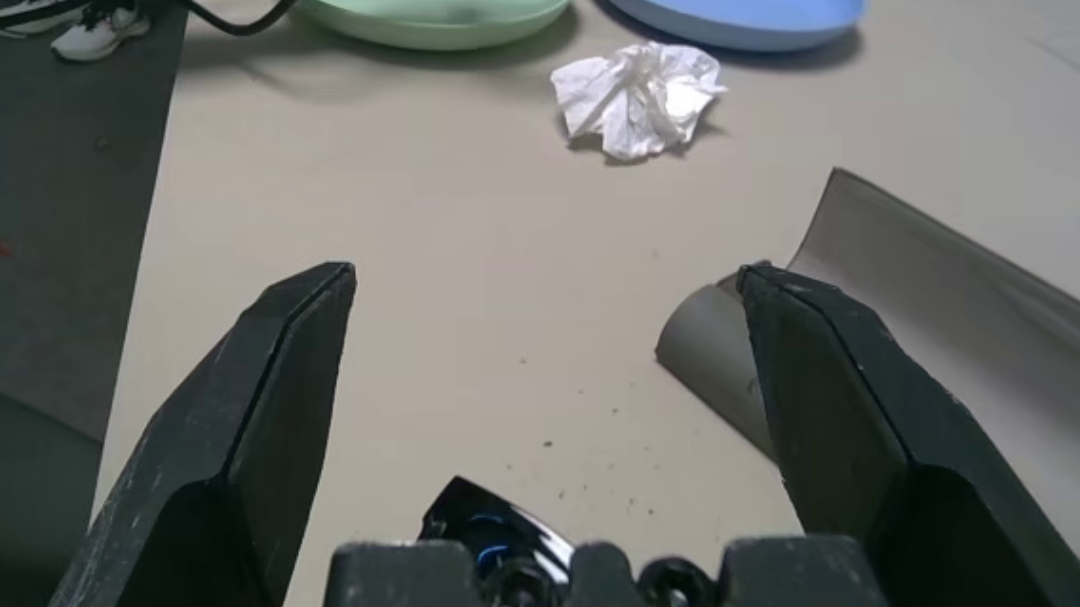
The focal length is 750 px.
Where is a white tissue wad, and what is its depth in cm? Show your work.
Pixel: (643, 94)
Edges: (627, 46), (659, 153)
Apparent span = sqrt((659 - 627)^2 + (153 - 46)^2) = 112 px
True span: about 5.2 cm
Depth = focal length * true span / apparent span = 750 * 5.2 / 112 = 34.8 cm
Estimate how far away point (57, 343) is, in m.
1.082
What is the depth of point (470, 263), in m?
0.272
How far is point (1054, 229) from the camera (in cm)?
34.1
